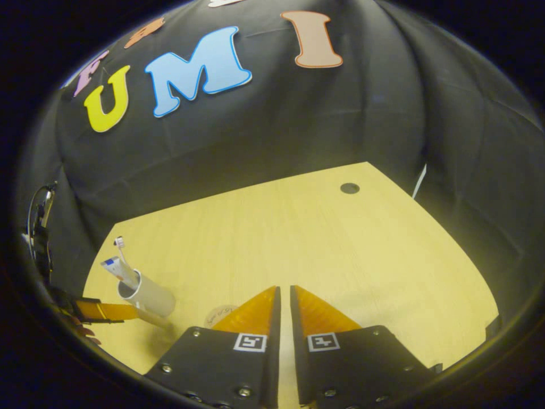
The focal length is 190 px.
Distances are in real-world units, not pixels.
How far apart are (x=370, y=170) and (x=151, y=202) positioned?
87.2cm

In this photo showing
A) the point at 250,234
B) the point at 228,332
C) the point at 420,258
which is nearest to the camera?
the point at 228,332

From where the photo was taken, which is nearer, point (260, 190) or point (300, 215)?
point (300, 215)

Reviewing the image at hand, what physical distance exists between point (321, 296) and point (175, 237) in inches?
17.29

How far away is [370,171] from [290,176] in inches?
10.89

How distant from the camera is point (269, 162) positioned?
591 millimetres

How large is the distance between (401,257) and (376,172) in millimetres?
365

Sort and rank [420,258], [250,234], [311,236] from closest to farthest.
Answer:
[420,258]
[311,236]
[250,234]

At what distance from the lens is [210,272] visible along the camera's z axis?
1.152 ft

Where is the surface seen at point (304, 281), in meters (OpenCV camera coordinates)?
(0.054, 0.152, 0.289)

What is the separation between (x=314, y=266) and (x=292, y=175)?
15.63 inches

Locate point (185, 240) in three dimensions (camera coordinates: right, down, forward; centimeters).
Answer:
(-24.5, 11.0, 46.2)

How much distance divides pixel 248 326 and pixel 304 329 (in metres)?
0.032

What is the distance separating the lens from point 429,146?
0.449 meters

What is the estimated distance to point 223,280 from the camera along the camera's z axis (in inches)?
12.94

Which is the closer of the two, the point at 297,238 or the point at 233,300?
the point at 233,300

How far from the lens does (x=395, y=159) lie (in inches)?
22.11

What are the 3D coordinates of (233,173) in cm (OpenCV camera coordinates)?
(-13.5, -12.1, 61.3)

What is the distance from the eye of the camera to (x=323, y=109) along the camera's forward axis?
48.3 cm

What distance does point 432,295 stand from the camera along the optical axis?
0.578 ft

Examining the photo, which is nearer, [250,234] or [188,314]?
[188,314]

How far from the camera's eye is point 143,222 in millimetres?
608

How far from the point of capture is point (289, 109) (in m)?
0.485
